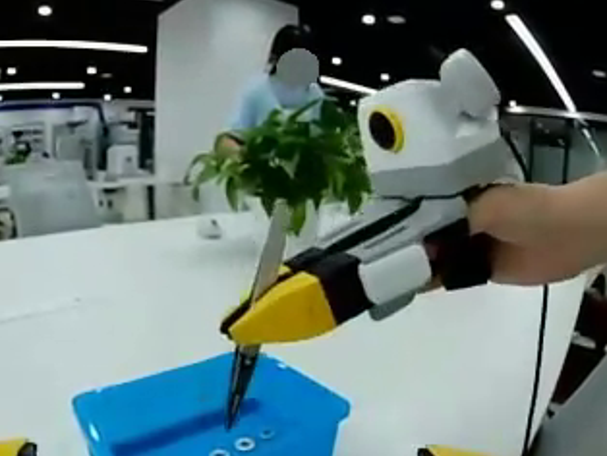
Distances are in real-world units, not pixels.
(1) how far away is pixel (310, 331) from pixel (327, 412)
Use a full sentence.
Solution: The real-world distance between pixel (327, 412) and pixel (310, 331) is approximately 0.131 metres.
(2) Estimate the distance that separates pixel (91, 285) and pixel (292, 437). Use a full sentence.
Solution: Pixel (292, 437) lies at a distance from pixel (91, 285) of about 0.523 metres.
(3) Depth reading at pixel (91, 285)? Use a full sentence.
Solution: Relative to the camera, pixel (91, 285) sits at a depth of 0.619 metres.
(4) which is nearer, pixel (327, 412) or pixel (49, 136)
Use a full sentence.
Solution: Between pixel (327, 412) and pixel (49, 136), the lens is nearest to pixel (327, 412).
